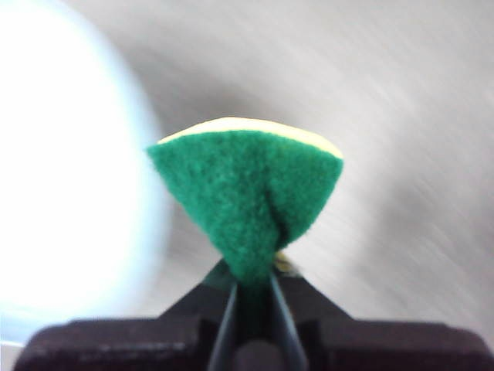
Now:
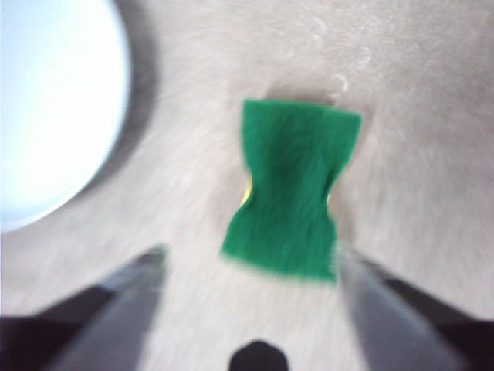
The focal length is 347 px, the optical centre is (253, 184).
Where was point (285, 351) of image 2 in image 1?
out of view
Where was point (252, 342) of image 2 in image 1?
out of view
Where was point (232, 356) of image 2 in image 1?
out of view
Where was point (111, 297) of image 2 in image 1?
on the gripper
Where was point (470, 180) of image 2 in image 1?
out of view
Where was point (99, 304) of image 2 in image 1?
on the gripper
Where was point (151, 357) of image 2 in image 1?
out of view
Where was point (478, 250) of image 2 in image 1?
out of view
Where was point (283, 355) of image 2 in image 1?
out of view
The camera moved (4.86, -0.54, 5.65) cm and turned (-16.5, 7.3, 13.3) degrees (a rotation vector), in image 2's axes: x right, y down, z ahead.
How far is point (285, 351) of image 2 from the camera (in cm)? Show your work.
In image 1: out of view, so can't triangulate
Estimated depth ≈ 22.2 cm
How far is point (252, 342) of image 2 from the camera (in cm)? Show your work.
In image 1: out of view, so can't triangulate
Estimated depth ≈ 22.5 cm
